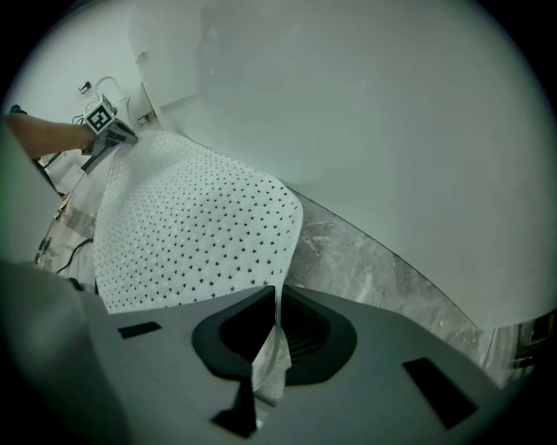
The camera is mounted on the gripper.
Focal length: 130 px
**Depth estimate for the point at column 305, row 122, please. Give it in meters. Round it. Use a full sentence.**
The point at column 305, row 122 has a depth from the camera of 0.12 m.

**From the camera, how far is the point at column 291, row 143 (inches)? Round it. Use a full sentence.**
The point at column 291, row 143 has a depth from the camera of 6 in.

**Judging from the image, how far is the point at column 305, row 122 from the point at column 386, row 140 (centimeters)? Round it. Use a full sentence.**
Going straight from the point at column 305, row 122 to the point at column 386, row 140 covers 8 cm.

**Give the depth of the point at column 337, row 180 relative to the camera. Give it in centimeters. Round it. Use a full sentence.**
The point at column 337, row 180 appears at a camera distance of 15 cm.

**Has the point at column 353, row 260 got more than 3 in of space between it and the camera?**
yes

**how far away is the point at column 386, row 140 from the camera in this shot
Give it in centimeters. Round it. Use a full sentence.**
Measured from the camera, the point at column 386, row 140 is 8 cm away.

